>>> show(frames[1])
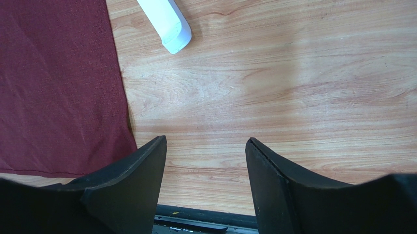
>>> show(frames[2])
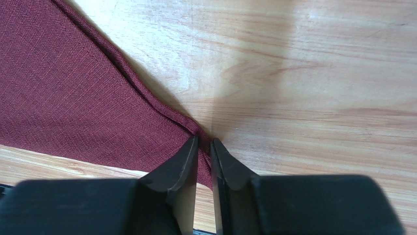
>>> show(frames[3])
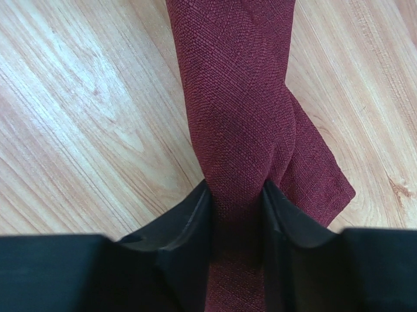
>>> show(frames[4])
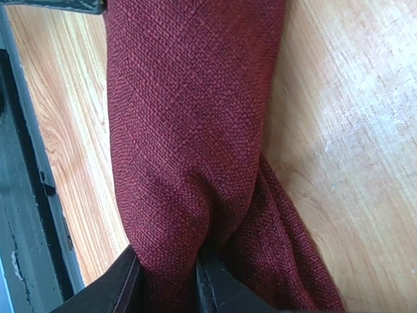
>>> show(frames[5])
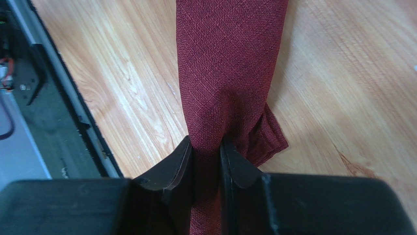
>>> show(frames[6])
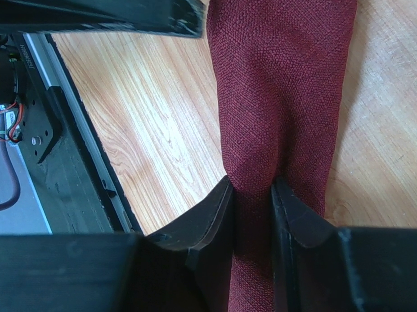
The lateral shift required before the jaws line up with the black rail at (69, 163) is 192 millimeters to the left.
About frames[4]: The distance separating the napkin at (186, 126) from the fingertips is 55 millimeters.
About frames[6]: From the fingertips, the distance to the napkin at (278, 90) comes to 49 millimeters.
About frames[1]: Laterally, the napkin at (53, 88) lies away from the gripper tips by 241 millimeters to the left.
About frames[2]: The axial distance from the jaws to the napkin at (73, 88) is 28 millimeters.
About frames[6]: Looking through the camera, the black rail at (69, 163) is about 304 millimeters away.
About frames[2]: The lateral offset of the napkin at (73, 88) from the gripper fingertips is 94 millimeters to the left.
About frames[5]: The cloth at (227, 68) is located 57 millimeters from the end effector's fingertips.
